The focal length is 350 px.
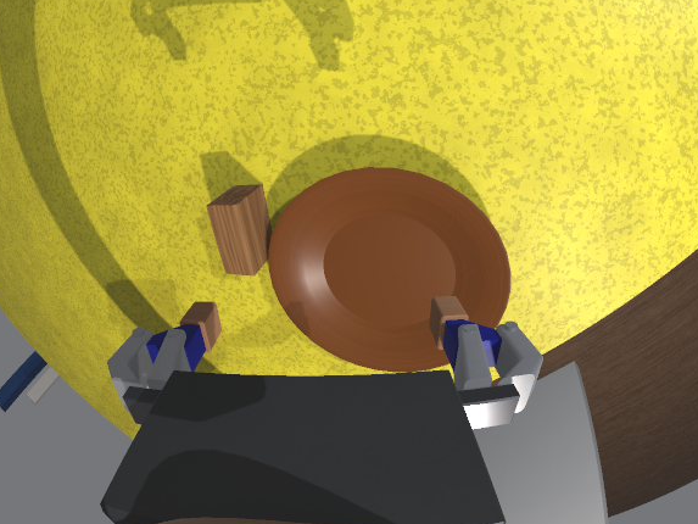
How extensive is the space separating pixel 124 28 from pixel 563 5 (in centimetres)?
33.7

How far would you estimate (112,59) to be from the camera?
23.2 centimetres

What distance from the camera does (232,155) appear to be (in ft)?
0.851

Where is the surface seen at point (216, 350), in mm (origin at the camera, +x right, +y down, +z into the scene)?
(-166, 110, 408)

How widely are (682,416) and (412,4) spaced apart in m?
2.796

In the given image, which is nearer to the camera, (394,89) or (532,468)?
(394,89)

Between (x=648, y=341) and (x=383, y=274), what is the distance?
175.8 centimetres

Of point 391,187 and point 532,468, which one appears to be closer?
point 391,187

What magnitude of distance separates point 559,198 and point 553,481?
141.5cm

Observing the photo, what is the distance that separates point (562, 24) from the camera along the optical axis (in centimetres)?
15.2

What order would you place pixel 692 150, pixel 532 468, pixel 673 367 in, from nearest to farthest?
pixel 692 150, pixel 532 468, pixel 673 367

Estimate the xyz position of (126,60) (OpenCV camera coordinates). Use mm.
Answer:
(-198, -178, 231)

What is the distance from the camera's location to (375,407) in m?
0.064

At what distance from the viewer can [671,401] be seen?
4.534 ft

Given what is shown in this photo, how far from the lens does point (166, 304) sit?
387mm

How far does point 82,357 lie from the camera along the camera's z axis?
1.984 ft

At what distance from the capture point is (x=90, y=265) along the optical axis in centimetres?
39.8
